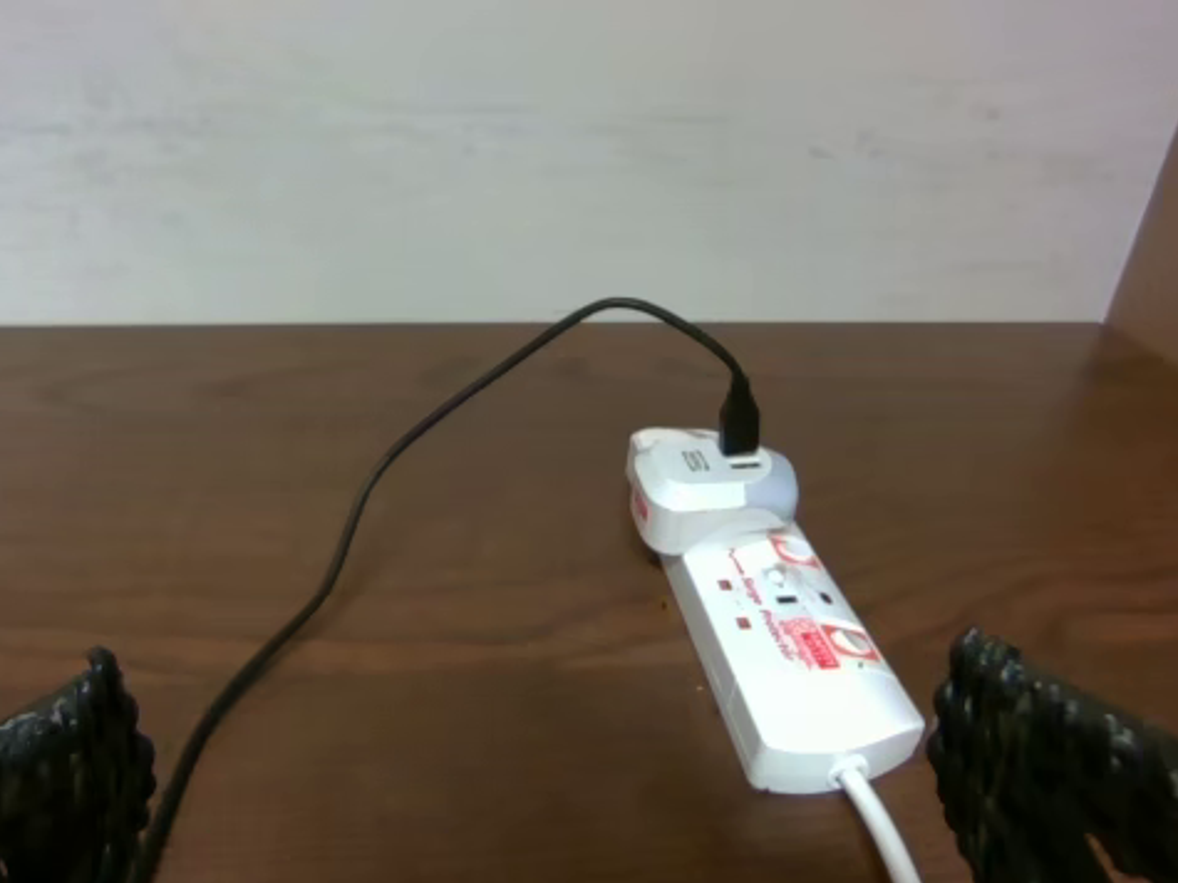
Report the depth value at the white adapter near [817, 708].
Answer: Close to 28.3 cm.
